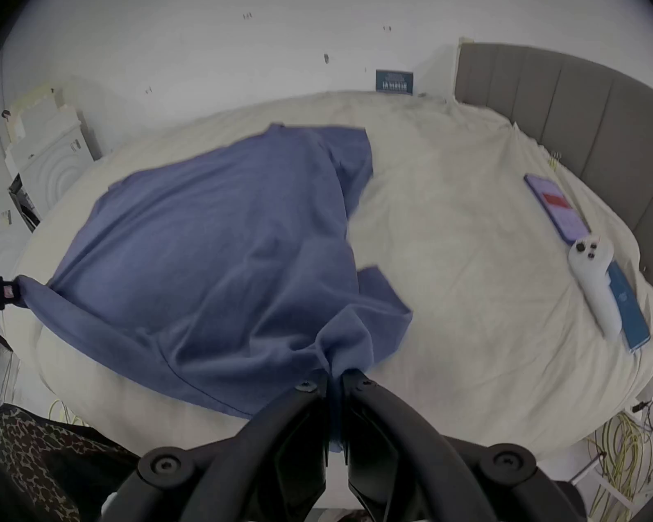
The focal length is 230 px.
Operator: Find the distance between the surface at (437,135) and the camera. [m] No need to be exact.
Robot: 0.42 m
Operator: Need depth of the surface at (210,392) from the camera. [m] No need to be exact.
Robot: 0.15 m
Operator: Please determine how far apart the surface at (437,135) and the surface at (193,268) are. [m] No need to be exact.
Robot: 0.51 m
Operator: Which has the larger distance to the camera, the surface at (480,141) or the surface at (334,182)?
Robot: the surface at (480,141)
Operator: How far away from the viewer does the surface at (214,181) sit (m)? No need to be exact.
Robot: 0.34 m
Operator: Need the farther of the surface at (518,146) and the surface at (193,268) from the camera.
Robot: the surface at (518,146)
